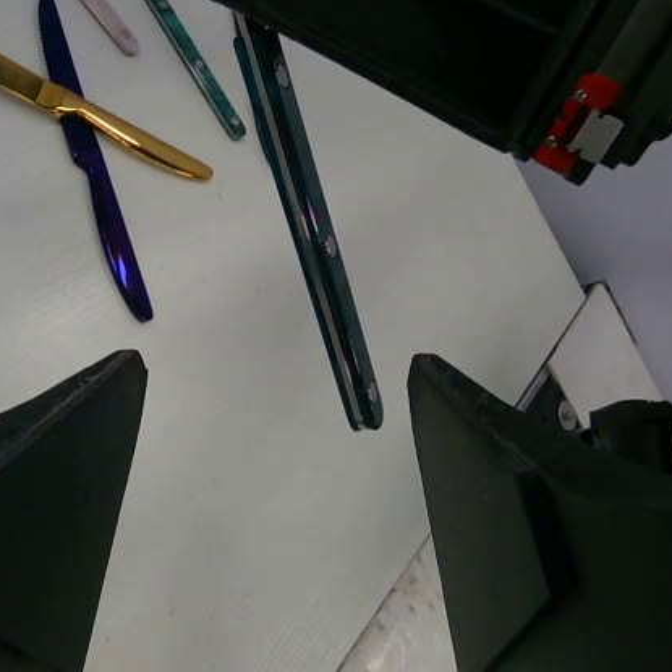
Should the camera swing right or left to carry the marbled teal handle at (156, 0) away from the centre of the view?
right
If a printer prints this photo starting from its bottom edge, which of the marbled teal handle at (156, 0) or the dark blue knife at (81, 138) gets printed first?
the dark blue knife
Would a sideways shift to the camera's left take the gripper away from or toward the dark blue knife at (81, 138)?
toward
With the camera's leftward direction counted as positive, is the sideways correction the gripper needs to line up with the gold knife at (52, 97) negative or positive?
positive
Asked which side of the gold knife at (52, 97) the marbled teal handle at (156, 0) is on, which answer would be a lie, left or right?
left
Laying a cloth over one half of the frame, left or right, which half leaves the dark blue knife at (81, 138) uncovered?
right
